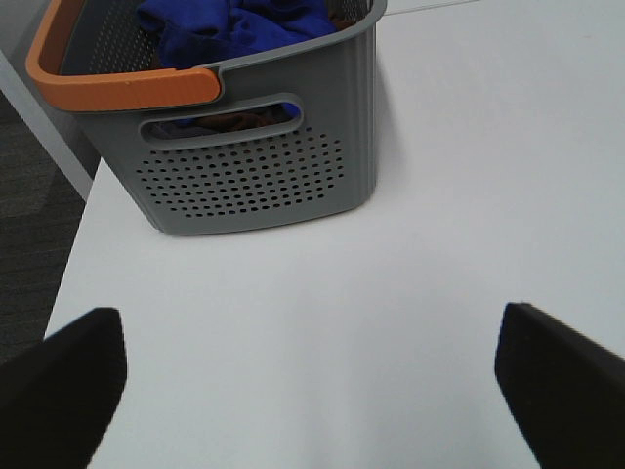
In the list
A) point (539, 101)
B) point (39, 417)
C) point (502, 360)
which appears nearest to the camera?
point (39, 417)

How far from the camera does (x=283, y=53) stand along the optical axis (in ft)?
1.02

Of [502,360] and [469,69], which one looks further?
[469,69]

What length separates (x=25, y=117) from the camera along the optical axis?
0.54 meters

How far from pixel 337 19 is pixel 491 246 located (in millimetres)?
357

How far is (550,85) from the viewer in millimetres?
544

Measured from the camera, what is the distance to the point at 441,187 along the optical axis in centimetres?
47.1

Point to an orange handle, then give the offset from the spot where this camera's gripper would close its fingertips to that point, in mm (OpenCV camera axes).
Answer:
[116, 85], offset (-127, -115, 197)

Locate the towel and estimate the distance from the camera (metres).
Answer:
(238,30), 0.561 metres

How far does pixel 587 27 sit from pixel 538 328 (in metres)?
0.63

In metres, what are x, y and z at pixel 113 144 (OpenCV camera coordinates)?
(-0.151, -0.053, 0.373)

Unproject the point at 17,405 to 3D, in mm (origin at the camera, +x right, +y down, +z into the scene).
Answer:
(-47, 31, 78)

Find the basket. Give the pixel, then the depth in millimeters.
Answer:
(254,176), 407 millimeters

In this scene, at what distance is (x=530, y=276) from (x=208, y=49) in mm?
353

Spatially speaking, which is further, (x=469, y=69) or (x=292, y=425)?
(x=469, y=69)

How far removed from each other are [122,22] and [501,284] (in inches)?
18.19

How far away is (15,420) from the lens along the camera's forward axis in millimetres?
78

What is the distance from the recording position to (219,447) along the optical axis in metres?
0.35

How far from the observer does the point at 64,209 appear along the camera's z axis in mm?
1519

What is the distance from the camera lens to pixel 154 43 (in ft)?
1.93
